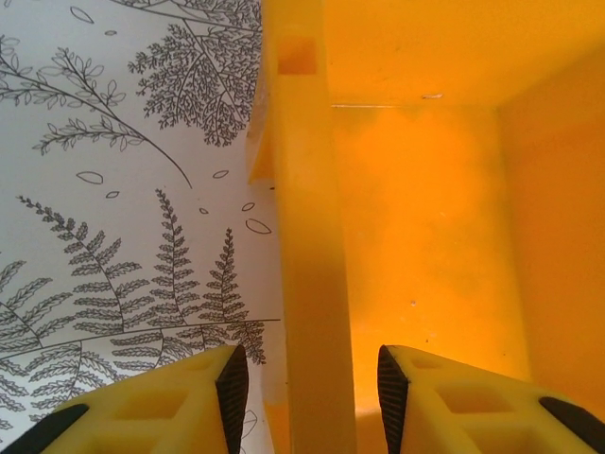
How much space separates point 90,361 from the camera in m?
0.120

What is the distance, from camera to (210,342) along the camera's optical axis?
129mm

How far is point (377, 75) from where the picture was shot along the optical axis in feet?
0.429

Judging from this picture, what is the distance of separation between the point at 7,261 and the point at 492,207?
0.592 feet

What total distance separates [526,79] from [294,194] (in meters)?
0.130

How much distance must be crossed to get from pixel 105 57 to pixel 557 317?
194mm

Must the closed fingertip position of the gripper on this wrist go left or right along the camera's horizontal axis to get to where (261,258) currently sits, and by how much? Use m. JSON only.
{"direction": "left", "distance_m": 0.018}

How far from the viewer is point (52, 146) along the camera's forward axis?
0.125 m

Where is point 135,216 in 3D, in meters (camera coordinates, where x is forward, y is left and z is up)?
(0.128, 0.059, 0.004)

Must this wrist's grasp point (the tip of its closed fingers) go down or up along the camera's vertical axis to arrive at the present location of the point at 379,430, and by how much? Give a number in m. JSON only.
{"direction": "down", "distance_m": 0.041}

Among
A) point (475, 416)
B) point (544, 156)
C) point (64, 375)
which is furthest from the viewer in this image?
point (544, 156)

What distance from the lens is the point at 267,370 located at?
0.432 feet

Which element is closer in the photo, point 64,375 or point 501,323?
point 64,375

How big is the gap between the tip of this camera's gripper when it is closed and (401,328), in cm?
6.0

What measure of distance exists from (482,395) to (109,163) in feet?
0.426

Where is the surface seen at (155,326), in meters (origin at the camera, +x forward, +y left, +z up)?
(0.126, 0.052, -0.034)

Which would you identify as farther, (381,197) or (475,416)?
(381,197)

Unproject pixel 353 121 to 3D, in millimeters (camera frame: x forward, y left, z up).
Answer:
(147, -19, 42)

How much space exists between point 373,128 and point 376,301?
0.069 meters

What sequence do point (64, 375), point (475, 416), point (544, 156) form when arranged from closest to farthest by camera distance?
point (475, 416), point (64, 375), point (544, 156)

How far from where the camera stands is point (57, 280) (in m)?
0.121

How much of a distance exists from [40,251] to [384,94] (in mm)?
135

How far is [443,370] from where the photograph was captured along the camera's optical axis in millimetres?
74

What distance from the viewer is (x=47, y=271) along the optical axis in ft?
0.396

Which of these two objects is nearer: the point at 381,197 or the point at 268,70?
the point at 268,70

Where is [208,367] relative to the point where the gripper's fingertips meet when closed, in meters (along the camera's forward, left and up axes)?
(-0.015, 0.023, 0.005)

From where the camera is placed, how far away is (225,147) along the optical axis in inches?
5.38
